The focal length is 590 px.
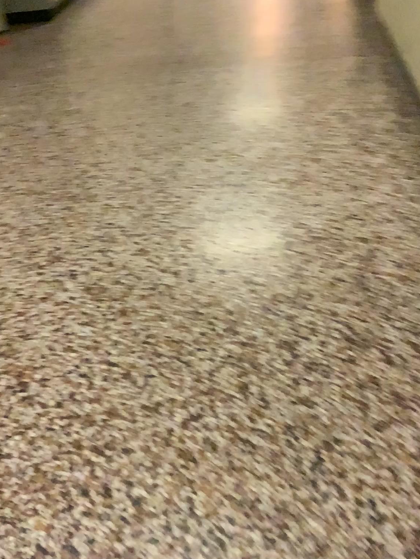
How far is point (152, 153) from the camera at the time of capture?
2.81 metres

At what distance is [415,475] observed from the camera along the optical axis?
4.36ft

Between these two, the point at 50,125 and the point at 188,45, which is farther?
the point at 188,45

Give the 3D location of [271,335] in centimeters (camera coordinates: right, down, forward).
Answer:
(18, 16, 174)

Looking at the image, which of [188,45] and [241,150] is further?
[188,45]

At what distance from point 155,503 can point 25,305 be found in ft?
2.94

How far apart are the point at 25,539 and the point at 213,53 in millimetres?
3498

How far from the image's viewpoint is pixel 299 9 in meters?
4.74

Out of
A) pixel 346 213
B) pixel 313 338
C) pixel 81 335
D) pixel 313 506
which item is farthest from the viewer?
pixel 346 213

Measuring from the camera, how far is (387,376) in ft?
5.15

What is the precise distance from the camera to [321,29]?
4251 millimetres

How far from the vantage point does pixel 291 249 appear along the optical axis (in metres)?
2.08

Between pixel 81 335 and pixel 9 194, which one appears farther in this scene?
pixel 9 194

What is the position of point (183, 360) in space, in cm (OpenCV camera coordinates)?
(-8, 23, 170)

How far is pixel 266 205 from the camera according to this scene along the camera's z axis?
7.67 feet

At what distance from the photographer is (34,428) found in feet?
5.07

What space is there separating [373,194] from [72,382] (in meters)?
1.37

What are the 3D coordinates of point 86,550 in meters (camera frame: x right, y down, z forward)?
(-0.26, 0.58, 1.27)

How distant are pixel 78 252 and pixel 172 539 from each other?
1192mm

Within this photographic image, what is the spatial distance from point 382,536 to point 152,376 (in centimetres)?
72

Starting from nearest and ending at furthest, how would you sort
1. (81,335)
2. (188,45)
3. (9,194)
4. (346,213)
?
(81,335) → (346,213) → (9,194) → (188,45)

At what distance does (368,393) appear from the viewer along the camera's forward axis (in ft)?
5.02

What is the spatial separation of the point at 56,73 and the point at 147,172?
178 cm
